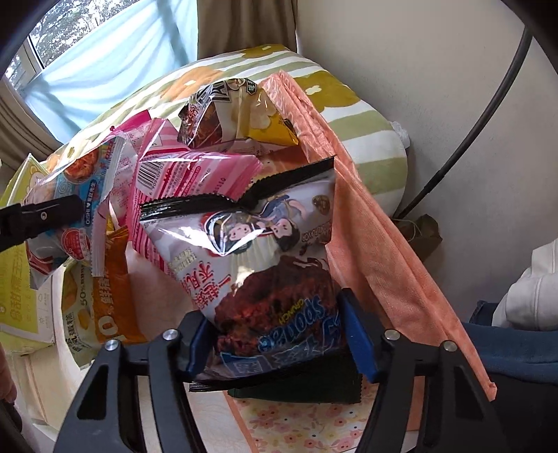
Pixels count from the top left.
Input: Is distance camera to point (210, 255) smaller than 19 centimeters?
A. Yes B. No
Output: A
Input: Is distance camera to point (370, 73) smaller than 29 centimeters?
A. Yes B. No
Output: B
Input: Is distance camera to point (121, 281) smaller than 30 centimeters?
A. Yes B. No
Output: A
